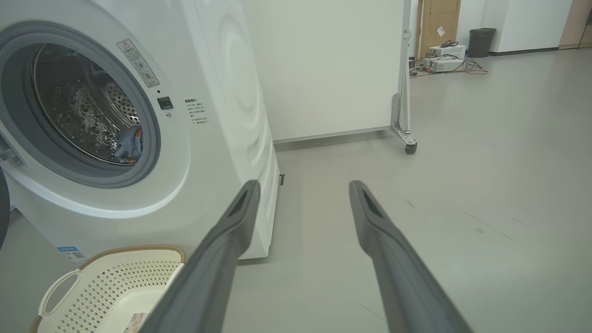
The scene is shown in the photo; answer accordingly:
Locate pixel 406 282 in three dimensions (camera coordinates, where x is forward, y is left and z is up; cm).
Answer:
(6.5, -3.1, -2.8)

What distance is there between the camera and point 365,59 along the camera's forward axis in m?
1.067

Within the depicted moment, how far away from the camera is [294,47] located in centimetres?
103.0

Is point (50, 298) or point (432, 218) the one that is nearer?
point (50, 298)

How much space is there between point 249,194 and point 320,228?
0.698 meters

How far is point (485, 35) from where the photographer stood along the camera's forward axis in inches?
141.36

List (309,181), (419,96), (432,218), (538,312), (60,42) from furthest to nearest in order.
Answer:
(419,96)
(309,181)
(432,218)
(538,312)
(60,42)

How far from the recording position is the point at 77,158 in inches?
21.02

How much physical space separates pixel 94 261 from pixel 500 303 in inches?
38.73

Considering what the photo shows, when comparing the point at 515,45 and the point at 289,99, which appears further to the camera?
the point at 515,45

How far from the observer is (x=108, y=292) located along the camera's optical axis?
598 mm

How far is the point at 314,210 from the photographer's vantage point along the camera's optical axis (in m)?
0.866

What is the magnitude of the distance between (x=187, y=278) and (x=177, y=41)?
0.420m

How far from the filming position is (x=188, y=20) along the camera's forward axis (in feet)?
1.136

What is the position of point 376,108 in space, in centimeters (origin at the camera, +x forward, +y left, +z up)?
(119.8, -42.5, 40.7)

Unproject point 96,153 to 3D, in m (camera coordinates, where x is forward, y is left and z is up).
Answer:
(0.590, 0.531, 0.084)

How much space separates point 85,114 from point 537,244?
4.605ft

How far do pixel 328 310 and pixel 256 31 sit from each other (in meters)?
1.104

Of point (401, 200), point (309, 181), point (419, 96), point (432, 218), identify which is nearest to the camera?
point (432, 218)

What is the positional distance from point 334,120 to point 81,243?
1.130 meters

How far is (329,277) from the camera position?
617mm

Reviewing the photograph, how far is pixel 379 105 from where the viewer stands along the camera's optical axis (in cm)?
119.0

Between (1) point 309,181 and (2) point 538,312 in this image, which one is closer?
(2) point 538,312
